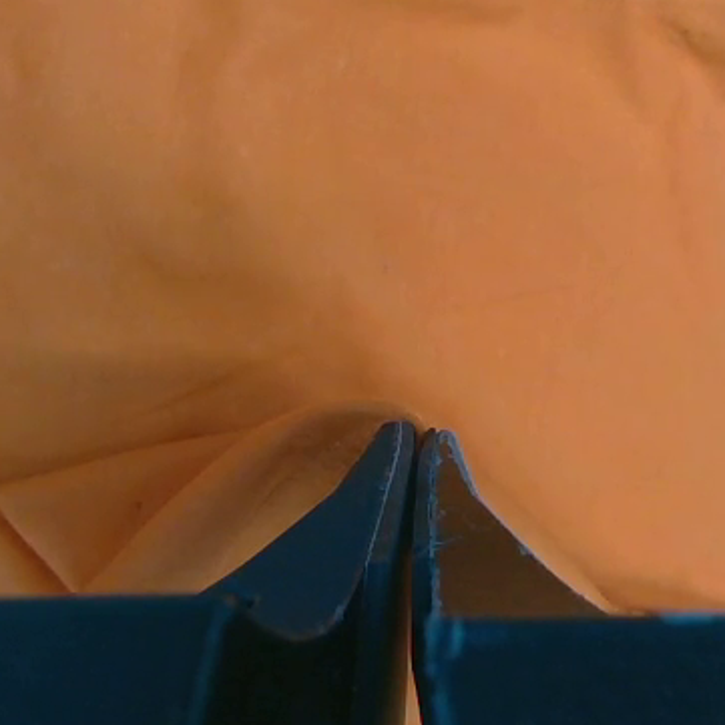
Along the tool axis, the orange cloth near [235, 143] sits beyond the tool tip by 3.2 in.
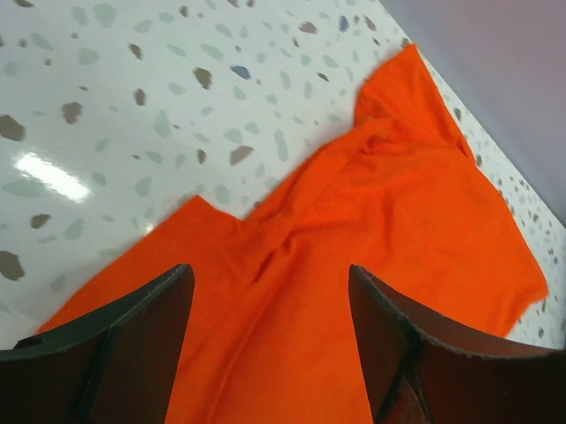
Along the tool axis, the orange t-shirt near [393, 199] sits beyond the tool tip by 7.8 in.
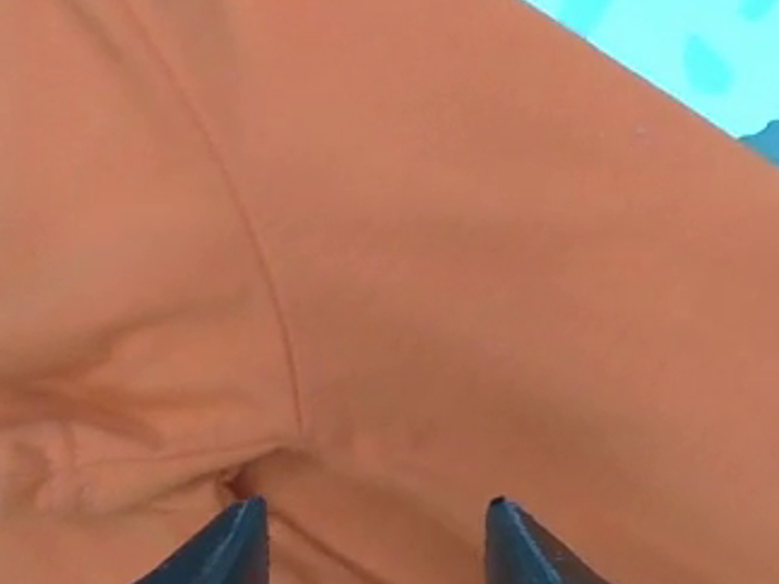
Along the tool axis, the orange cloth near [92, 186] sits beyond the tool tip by 4.3 in.
